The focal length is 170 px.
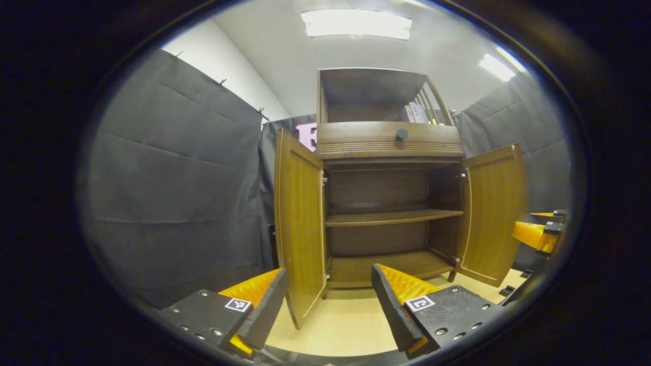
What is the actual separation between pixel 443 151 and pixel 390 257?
691mm

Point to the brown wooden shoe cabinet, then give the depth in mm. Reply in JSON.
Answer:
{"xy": [389, 147], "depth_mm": 539}

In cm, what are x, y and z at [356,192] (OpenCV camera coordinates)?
(17.4, 4.7, 89.3)

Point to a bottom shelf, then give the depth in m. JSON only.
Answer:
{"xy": [389, 261], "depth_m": 0.747}

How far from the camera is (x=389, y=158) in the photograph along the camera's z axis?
0.561 m

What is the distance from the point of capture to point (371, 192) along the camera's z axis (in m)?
0.887

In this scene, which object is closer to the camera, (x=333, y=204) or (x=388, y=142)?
(x=388, y=142)

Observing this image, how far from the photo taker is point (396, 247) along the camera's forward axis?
34.19 inches

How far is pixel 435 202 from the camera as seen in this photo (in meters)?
0.767

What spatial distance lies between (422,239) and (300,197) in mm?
884

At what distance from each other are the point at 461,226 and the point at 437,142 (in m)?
0.425

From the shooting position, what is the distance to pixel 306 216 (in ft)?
1.432

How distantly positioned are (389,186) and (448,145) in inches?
17.49

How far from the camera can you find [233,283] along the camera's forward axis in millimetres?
751

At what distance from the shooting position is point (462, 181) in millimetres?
526

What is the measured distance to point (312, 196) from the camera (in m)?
0.485

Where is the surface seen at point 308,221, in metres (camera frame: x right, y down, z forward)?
(-0.046, 0.116, 0.450)

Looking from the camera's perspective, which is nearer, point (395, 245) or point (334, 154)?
point (334, 154)
